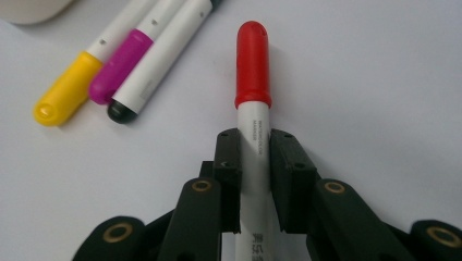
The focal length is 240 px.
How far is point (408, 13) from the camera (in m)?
0.14
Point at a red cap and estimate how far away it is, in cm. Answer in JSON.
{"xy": [252, 82], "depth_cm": 9.8}
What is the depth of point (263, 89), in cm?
9.7
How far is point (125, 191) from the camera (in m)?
0.12
